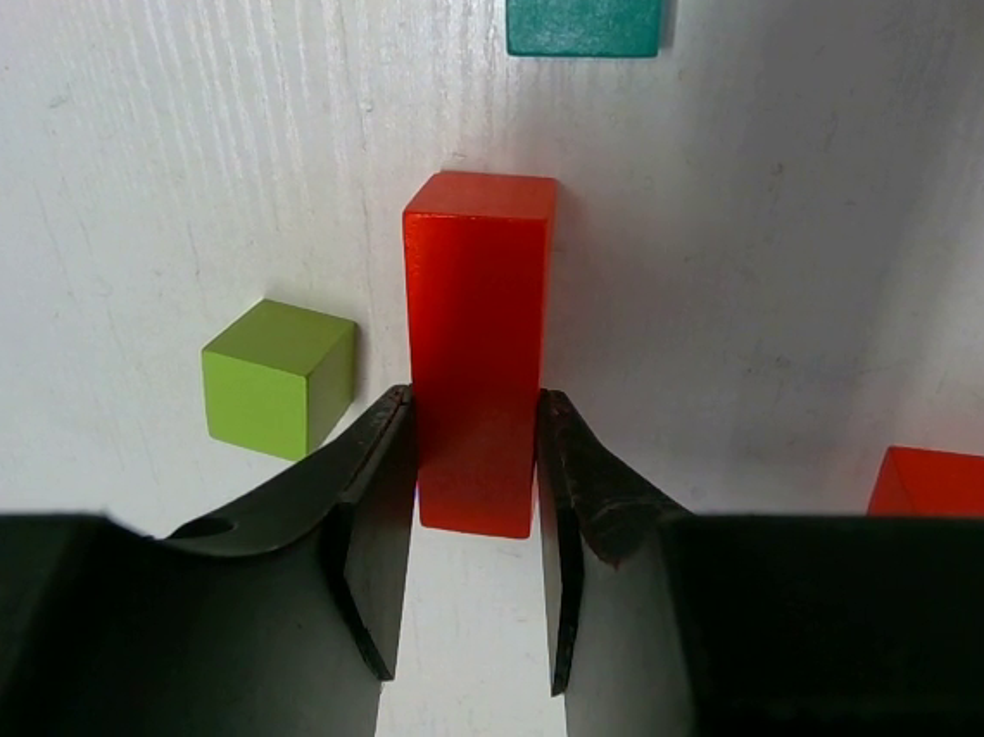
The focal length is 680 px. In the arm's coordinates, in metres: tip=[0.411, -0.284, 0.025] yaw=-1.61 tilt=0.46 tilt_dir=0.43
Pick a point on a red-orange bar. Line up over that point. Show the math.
Red-orange bar: pixel (479, 228)
Spot straight below the gripper: (478, 405)
Offset right in the picture ~ 0.004 m
Offset up in the picture ~ 0.045 m
Picture right, in the arm's axes = (cos(yaw), sin(yaw)) = (cos(-1.61), sin(-1.61)) = (-0.039, -0.999)
Picture up, in the arm's axes = (-sin(yaw), cos(yaw)) = (0.999, -0.039)
Move = offset right * picture right + offset up * picture up = 0.004 * (-0.039, -0.999) + 0.045 * (0.999, -0.039) = (0.045, -0.006) m
Goal = tip + move = (0.411, -0.284) + (0.045, -0.006) = (0.456, -0.290) m
Length of the move = sqrt(0.045**2 + (-0.006)**2) = 0.045 m
Already lined up (within 0.02 m)? 0.045 >= 0.02, so no
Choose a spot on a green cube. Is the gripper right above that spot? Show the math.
Green cube: pixel (280, 366)
Spot straight below the gripper: (478, 405)
Offset right in the picture ~ -0.040 m
Offset up in the picture ~ 0.010 m
Picture right, in the arm's axes = (cos(yaw), sin(yaw)) = (cos(-1.61), sin(-1.61)) = (-0.039, -0.999)
Picture up, in the arm's axes = (-sin(yaw), cos(yaw)) = (0.999, -0.039)
Move = offset right * picture right + offset up * picture up = -0.040 * (-0.039, -0.999) + 0.010 * (0.999, -0.039) = (0.012, 0.040) m
Goal = tip + move = (0.411, -0.284) + (0.012, 0.040) = (0.423, -0.244) m
Length of the move = sqrt(0.012**2 + 0.040**2) = 0.042 m
Lined up (within 0.02 m)? 0.042 >= 0.02, so no
